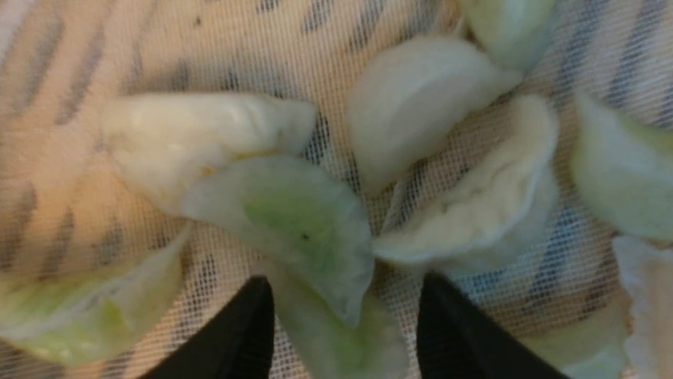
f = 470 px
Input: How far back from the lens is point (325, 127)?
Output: 12.0 cm
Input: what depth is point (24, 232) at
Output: 12.2 cm
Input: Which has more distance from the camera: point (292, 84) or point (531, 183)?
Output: point (292, 84)
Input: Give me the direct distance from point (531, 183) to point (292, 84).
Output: 6.2 cm
